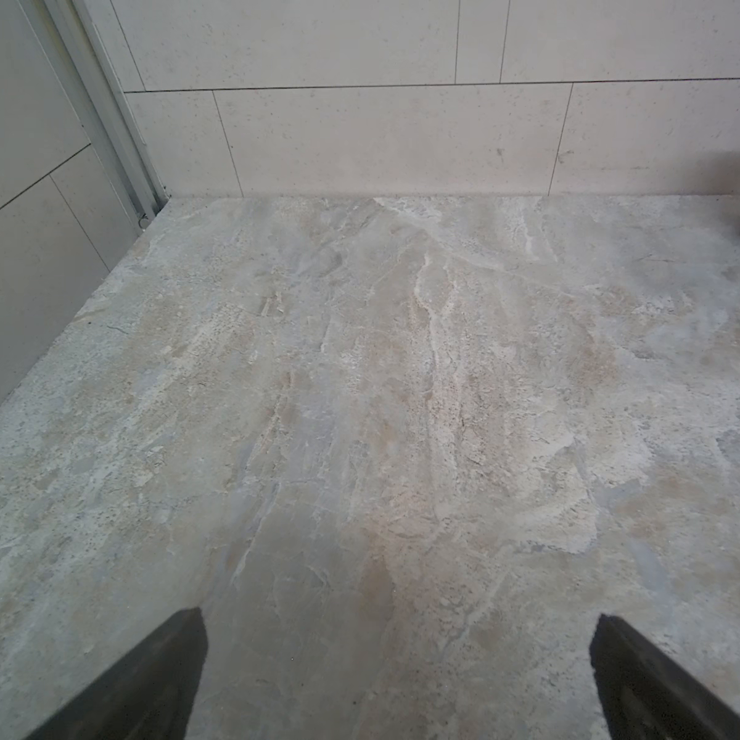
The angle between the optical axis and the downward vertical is 44°.
